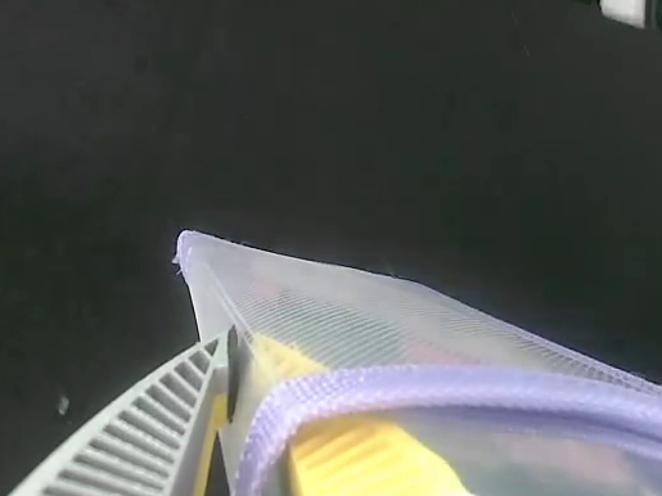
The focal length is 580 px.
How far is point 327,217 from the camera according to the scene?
324mm

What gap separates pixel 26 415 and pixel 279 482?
229mm

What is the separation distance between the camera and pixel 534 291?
34.2 centimetres

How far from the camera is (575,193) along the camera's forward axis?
0.358 metres

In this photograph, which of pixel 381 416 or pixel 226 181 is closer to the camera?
pixel 381 416

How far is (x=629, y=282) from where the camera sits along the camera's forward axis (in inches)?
13.93

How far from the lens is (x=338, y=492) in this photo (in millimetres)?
82

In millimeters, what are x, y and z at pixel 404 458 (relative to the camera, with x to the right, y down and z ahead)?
(11, 32, 89)

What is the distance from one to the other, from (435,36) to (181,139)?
16.5 centimetres

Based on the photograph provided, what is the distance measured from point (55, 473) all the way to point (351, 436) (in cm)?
4.4

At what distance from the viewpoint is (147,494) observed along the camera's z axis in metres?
0.082

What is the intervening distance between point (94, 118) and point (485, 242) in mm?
227

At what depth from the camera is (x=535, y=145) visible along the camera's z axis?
0.358 metres

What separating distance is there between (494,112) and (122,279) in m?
0.235

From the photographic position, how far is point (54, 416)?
279 mm

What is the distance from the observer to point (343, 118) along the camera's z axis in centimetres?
33.6

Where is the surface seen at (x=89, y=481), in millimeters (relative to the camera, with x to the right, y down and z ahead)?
(-34, 33, 81)

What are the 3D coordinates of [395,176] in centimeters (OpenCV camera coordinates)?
(3.7, -4.1, 33.7)

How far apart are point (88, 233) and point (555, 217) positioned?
0.864 ft

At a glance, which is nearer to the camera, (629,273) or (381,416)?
(381,416)
